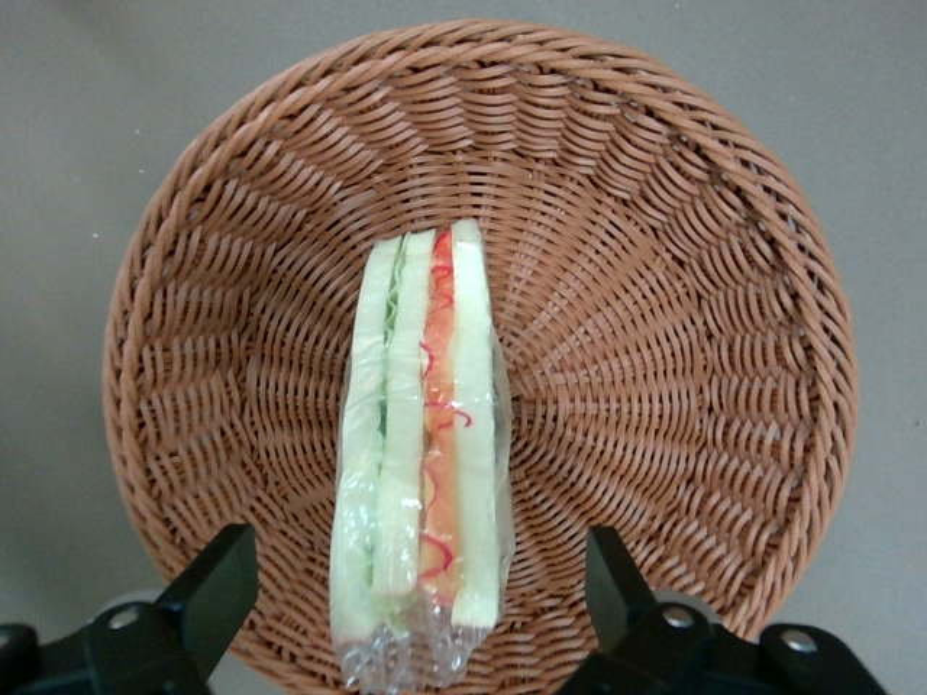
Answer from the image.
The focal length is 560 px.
> please estimate depth for the sandwich seen at 423,451
(in cm) Answer in a sentence.
The distance from the camera to the sandwich seen at 423,451 comes out to 17.2 cm.
> In your own frame, how far and which ways do you need to move to touch the basket seen at 681,349, in cm? Answer in a sentence.
From the current fingertip position, the basket seen at 681,349 is reached by moving 10.9 cm to the right, 4.0 cm up and 9.5 cm forward.
> In the gripper's frame of reference, is the sandwich seen at 423,451 up or down from the jaws' axis, and how much, in cm? Answer in a sentence.
The gripper-frame vertical offset from the gripper line to the sandwich seen at 423,451 comes out to 2.1 cm up.
